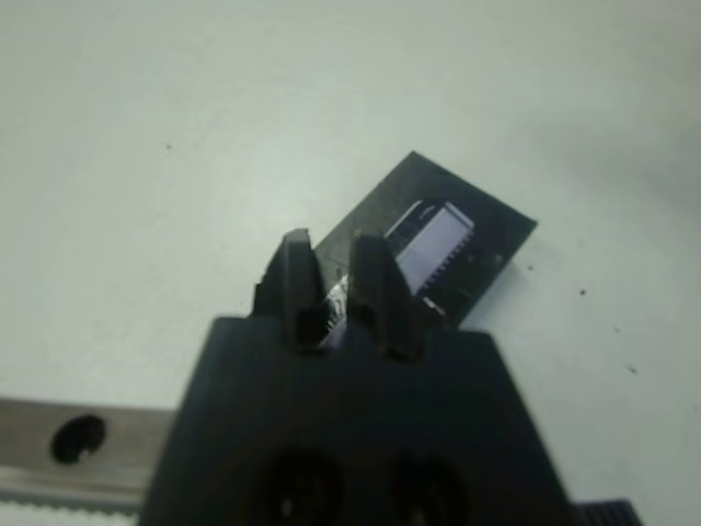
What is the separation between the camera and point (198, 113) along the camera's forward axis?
16.3cm

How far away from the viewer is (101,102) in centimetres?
16.9

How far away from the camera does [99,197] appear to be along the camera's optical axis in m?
0.15

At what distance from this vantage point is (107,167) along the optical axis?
6.08 inches

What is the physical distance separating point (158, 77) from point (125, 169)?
0.193 feet

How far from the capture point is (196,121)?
0.528 ft

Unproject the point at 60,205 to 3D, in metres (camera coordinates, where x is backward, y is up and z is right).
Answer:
(-0.148, 0.027, -0.125)

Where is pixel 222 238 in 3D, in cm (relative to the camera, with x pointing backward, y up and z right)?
(-13.9, 1.1, -4.7)

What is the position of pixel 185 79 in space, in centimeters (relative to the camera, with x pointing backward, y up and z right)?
(-17.1, 9.8, -7.7)

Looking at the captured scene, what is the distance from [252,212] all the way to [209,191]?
0.02m

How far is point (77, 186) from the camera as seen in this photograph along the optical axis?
152 mm

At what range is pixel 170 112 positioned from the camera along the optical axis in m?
0.16

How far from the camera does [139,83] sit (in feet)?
0.56

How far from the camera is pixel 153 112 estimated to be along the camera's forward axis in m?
0.16
